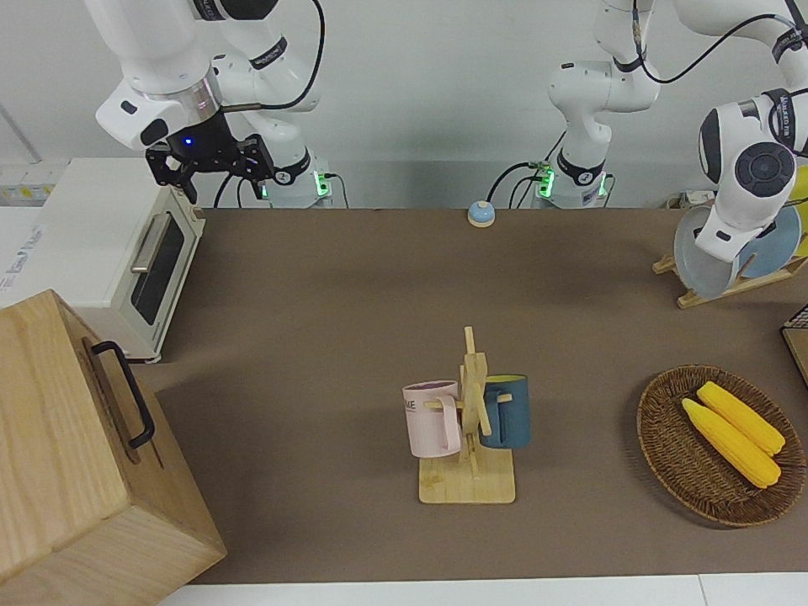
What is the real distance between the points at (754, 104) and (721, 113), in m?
0.04
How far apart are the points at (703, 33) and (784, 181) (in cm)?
30.1
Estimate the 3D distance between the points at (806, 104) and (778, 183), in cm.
12.8
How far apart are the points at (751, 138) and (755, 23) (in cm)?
19.9
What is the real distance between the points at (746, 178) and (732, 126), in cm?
9.1
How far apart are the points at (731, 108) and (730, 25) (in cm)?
14.4
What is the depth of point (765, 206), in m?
0.70
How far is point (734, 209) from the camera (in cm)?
74.3
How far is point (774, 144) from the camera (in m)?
0.68
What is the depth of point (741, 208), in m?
0.73
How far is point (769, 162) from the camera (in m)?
0.68
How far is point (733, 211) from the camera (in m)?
0.75
